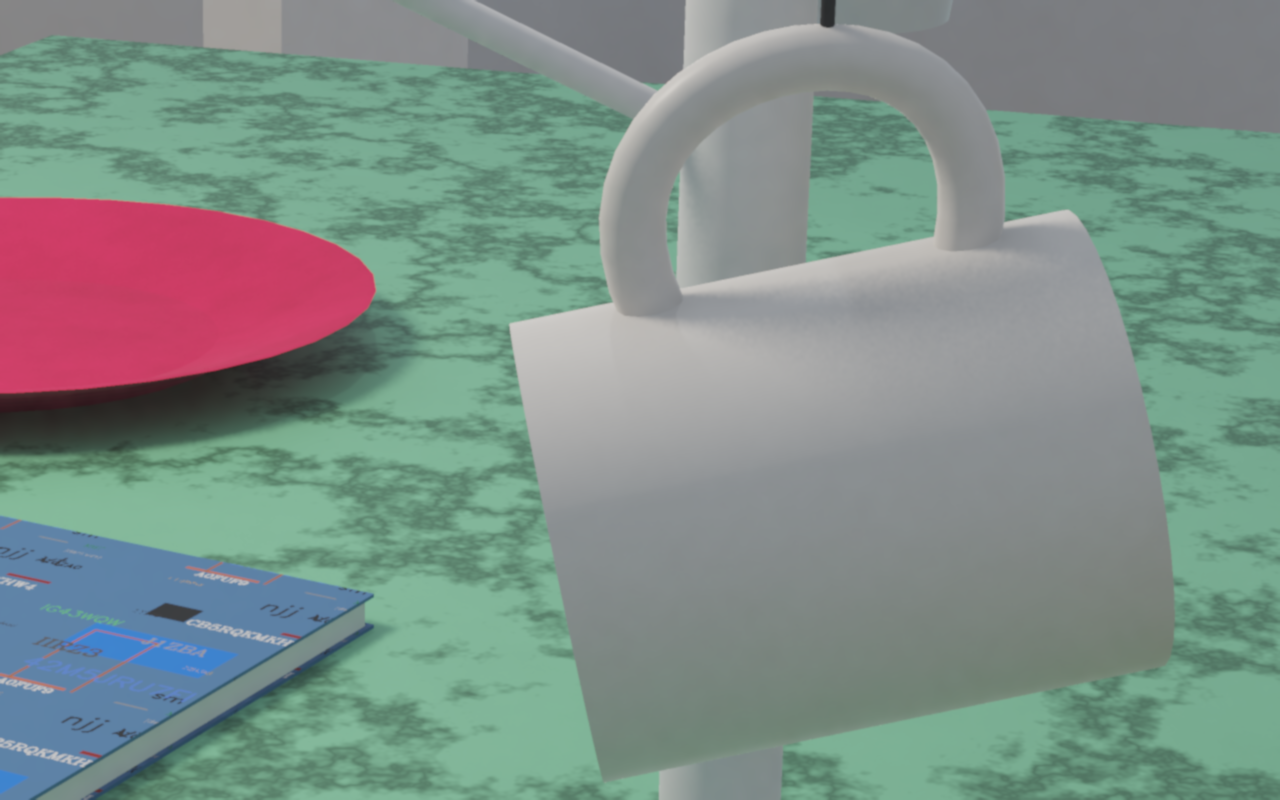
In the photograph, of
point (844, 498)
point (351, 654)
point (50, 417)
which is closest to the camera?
point (844, 498)

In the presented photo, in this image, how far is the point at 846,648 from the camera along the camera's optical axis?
17.28 inches

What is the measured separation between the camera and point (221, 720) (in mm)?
741

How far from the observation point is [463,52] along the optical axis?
274.6 cm

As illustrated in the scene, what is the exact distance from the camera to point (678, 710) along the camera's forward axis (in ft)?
1.450

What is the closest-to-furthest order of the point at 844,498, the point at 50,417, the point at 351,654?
the point at 844,498 → the point at 351,654 → the point at 50,417

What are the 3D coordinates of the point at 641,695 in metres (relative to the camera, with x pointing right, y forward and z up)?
(0.000, 0.439, -0.042)

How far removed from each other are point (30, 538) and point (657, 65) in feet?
10.684

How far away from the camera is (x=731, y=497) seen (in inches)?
17.02

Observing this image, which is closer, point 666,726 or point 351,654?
point 666,726

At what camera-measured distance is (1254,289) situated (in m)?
1.162

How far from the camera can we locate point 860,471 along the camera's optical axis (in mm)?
433

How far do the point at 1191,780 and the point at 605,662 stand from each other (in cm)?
32.4

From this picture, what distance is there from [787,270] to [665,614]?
0.196 ft

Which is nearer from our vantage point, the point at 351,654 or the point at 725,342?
the point at 725,342

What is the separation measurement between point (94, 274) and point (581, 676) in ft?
2.317

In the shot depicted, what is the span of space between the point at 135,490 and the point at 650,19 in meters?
3.184

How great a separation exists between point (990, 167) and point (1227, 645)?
38.6cm

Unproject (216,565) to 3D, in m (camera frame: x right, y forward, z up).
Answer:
(-0.112, 0.816, -0.044)

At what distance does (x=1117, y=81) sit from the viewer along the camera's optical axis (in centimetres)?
364.1

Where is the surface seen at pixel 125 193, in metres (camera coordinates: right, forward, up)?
(-0.210, 1.256, 0.084)

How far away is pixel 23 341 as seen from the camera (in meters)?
1.032
